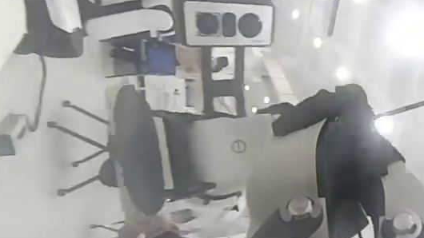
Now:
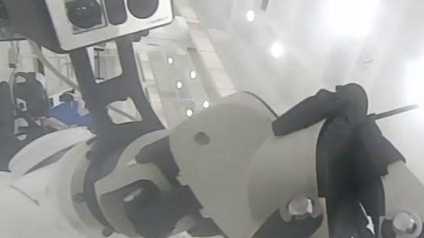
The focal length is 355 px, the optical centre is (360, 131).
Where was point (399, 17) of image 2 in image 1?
out of view
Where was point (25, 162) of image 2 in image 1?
moved
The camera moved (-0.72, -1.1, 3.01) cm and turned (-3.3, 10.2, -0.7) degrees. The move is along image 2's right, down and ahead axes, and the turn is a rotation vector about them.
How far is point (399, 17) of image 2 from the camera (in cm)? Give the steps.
Same point in image 1: out of view, so can't triangulate
Depth by eye ≈ 472.1 cm
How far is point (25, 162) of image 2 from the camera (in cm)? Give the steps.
Same point in image 1: it moved, so can't triangulate
Depth by eye ≈ 25.8 cm
